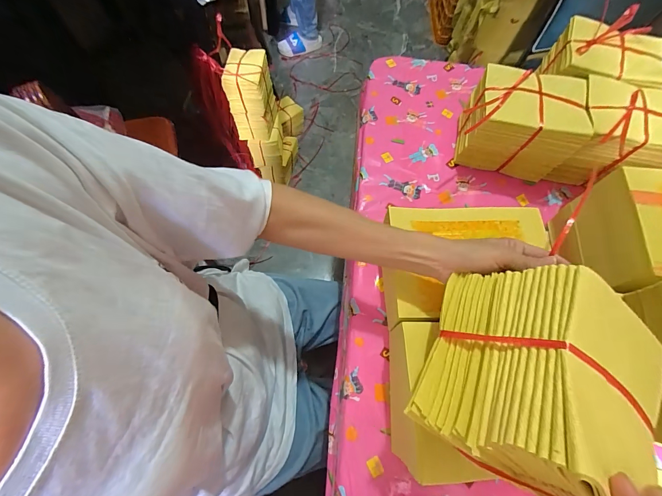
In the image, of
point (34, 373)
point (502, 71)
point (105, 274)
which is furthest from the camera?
point (502, 71)

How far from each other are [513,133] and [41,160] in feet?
1.857

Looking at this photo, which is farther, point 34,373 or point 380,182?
point 380,182

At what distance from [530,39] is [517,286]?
131.1 cm

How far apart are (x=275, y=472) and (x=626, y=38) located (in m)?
0.945

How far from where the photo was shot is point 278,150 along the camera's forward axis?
1244 millimetres

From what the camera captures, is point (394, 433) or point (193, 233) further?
point (394, 433)

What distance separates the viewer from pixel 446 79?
68.1cm

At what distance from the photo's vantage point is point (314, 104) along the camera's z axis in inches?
62.98

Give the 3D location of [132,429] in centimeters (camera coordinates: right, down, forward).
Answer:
(-13.1, 12.0, 21.2)

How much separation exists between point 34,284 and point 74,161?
3.44 inches

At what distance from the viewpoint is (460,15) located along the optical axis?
147.8 cm

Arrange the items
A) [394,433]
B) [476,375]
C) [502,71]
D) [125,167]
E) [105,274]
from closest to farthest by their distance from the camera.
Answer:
1. [105,274]
2. [125,167]
3. [476,375]
4. [394,433]
5. [502,71]

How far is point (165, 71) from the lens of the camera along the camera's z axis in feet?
5.426

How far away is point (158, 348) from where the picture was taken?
0.234m

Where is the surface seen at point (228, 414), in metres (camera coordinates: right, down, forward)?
(-0.141, 0.228, 0.442)

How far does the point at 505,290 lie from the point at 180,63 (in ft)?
6.076

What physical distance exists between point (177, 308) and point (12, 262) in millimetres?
114

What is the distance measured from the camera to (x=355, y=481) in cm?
41.8

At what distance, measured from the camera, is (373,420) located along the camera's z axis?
17.57 inches

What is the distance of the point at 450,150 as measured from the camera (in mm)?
620

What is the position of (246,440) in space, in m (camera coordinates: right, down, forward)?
(-0.122, 0.277, 0.464)

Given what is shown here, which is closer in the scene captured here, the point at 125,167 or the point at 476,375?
the point at 125,167
